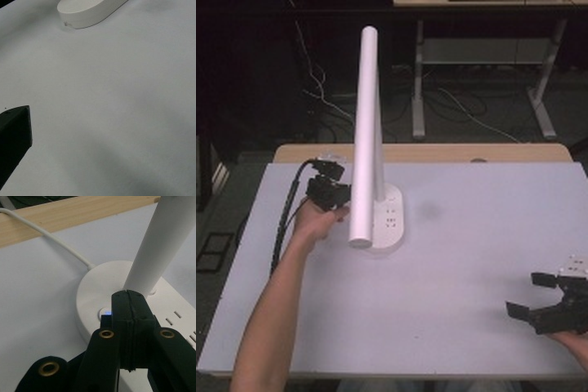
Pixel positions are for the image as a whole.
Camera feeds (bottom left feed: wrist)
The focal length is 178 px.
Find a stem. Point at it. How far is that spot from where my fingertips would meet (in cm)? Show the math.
Where the fingertips would meet: pixel (124, 305), depth ~ 11.4 cm
Stem: pixel (165, 241), depth ~ 9.5 cm
Ahead = object depth - fingertip depth = 9.5 - 11.4 = -1.9 cm
Right of the fingertips ~ 2.0 cm
Down from the fingertips ~ -3.6 cm
Distance = sqrt(ahead**2 + right**2 + down**2) = sqrt((-1.9)**2 + 2.0**2 + (-3.6)**2) = 4.5 cm
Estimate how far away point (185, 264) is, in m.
0.25
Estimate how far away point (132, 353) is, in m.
0.08
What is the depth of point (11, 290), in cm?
18.4
